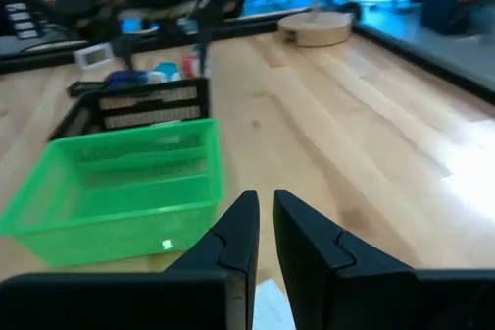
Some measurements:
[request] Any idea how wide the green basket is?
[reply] 15.4 cm
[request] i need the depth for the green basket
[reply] 31.1 cm
